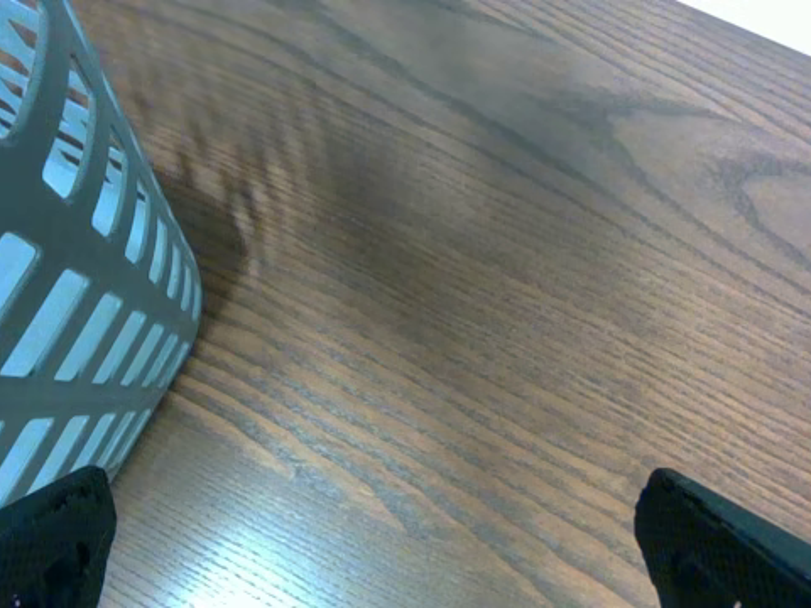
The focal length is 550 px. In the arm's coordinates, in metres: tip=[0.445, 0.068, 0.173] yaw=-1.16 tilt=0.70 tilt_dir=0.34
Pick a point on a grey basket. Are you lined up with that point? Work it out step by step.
Grey basket: pixel (16, 281)
Where the gripper would land if it went straight down: (350, 463)
Offset right in the image ≈ -0.064 m
Offset up in the image ≈ 0.038 m
Image right, in the arm's axes = (cos(yaw), sin(yaw)) = (cos(-1.16), sin(-1.16)) = (0.399, -0.917)
Image up, in the arm's axes = (-sin(yaw), cos(yaw)) = (0.917, 0.399)
Move = offset right · image right + offset up · image up = -0.064 · (0.399, -0.917) + 0.038 · (0.917, 0.399) = (0.009, 0.074) m
New position = tip + move = (0.445, 0.068) + (0.009, 0.074) = (0.454, 0.142) m
Distance to move = √(0.009² + 0.074²) = 0.075 m
Lined up (within 0.02 m)? 0.075 ≥ 0.02, so no
